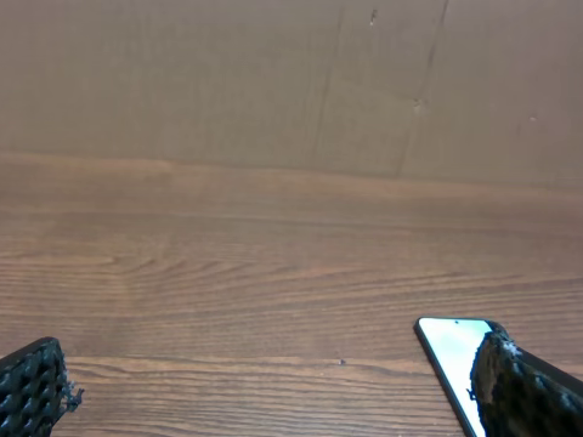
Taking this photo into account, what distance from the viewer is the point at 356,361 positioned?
0.320 m

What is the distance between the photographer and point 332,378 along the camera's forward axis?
30.2cm

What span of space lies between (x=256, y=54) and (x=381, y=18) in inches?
6.85

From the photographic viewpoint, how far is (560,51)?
1.966 feet

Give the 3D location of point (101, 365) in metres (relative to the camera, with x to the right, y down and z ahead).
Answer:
(-0.139, 0.108, 0.276)

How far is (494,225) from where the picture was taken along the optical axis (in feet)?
1.847

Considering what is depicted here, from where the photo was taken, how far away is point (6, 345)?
276mm

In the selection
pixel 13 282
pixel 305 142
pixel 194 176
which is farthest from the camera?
pixel 305 142

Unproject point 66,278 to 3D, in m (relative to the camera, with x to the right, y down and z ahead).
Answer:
(-0.207, 0.055, 0.345)

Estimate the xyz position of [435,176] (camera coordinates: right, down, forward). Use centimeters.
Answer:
(23.4, -6.9, 66.9)

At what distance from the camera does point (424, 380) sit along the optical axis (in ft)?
1.032

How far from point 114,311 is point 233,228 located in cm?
17.3

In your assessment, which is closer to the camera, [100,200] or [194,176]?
[100,200]

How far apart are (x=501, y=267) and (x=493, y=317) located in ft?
0.327

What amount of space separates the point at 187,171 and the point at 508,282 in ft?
1.405

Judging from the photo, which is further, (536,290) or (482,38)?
(482,38)

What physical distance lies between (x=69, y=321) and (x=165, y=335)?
0.262ft

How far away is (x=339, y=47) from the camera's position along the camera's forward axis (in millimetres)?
548

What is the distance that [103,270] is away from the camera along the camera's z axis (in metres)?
0.362

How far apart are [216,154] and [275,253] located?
9.17 inches

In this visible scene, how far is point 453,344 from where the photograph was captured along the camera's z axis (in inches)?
13.53

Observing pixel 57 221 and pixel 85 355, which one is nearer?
pixel 85 355

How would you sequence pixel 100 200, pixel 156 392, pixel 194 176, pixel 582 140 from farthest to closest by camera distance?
pixel 582 140 → pixel 194 176 → pixel 100 200 → pixel 156 392
